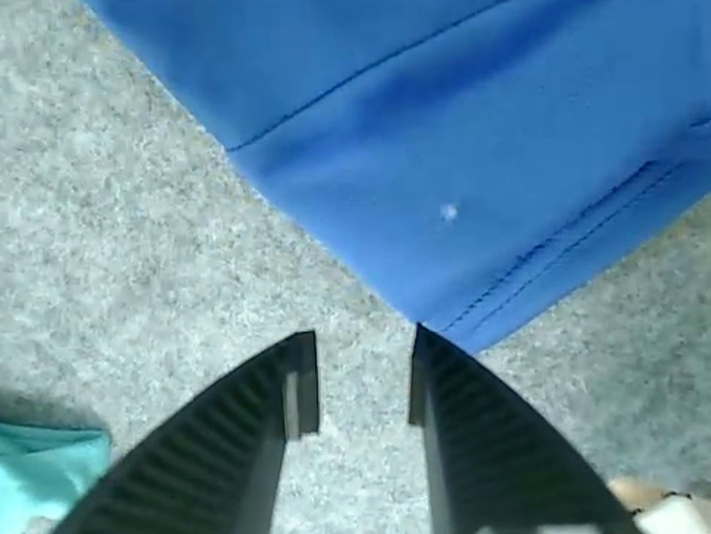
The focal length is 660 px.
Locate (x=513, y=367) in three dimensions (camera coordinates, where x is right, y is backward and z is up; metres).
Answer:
(0.051, -0.213, -0.032)

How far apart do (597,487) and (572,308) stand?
0.123m

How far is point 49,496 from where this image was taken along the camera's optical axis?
0.641ft

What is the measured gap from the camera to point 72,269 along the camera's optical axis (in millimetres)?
189

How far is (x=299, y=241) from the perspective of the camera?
0.621 feet

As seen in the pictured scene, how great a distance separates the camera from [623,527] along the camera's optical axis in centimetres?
8.2

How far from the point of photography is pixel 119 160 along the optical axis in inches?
6.86

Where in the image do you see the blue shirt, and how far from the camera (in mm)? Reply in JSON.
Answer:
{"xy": [475, 104], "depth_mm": 151}

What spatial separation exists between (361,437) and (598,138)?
0.124 m

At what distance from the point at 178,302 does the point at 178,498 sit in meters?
0.113

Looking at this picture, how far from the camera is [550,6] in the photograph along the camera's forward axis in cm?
14.2

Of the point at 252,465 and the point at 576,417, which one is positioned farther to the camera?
the point at 576,417

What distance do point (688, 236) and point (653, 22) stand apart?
77mm

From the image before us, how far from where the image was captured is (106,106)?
0.167 metres

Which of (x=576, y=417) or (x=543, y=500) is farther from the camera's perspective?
(x=576, y=417)

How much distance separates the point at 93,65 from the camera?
0.162 metres

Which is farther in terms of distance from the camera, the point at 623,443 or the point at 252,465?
the point at 623,443

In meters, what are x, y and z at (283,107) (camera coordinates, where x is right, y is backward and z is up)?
(-0.016, -0.150, 0.036)
